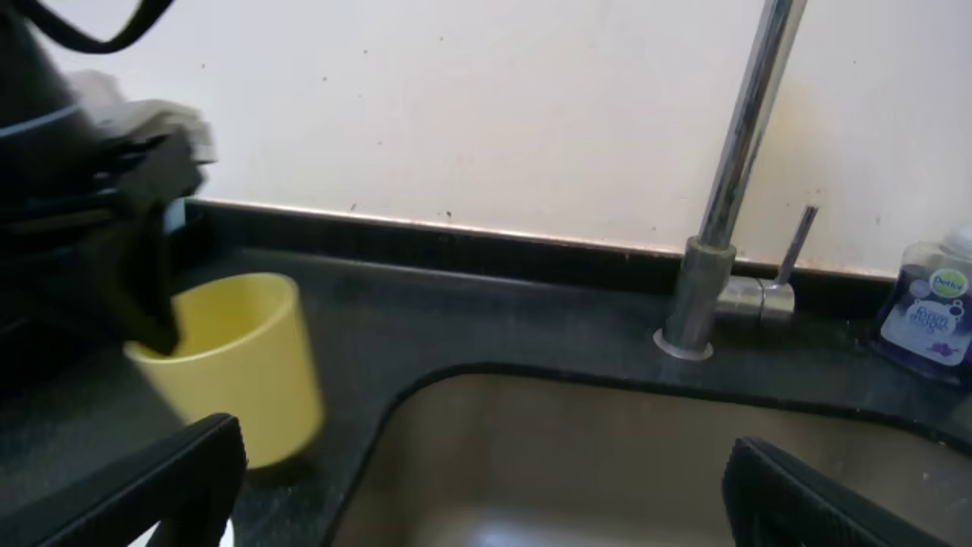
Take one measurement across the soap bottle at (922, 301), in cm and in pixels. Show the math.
True span ≈ 11.2 cm
Edges: (922, 242), (922, 374)
Span in the image = 374 - 242 = 132 px
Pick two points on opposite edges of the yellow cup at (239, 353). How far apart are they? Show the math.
True span ≈ 9.7 cm
Edges: (187, 292), (311, 436)
Span in the image = √((311 - 187)² + (436 - 292)²) = 190 px
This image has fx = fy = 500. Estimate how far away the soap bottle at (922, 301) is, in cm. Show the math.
Depth = focal length · true span / span in the image = 500 · 11.2 / 132 = 42.4 cm
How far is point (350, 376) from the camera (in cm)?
36.1
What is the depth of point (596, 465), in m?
0.399
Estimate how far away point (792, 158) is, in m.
0.440
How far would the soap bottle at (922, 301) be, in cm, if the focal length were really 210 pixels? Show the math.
Depth = focal length · true span / span in the image = 210 · 11.2 / 132 = 17.8 cm
